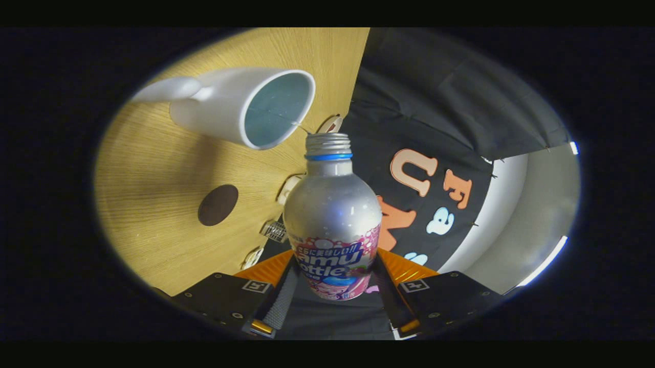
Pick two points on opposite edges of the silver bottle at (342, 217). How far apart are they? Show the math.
True span ≈ 6.0 cm
Opposite edges: (284, 208), (380, 223)
Span in pixels = √((380 - 284)² + (223 - 208)²) = 97 px
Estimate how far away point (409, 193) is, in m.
0.826
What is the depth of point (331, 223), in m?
0.087
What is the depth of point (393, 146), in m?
0.806
